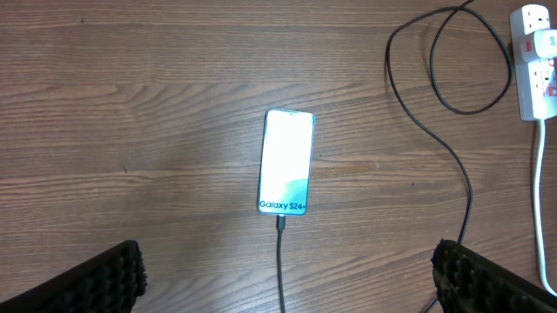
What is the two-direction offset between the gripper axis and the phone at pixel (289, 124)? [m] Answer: Right 0.015 m, then down 0.075 m
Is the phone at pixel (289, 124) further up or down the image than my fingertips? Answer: Up
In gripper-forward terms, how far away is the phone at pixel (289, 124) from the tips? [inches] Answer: 13.5 in
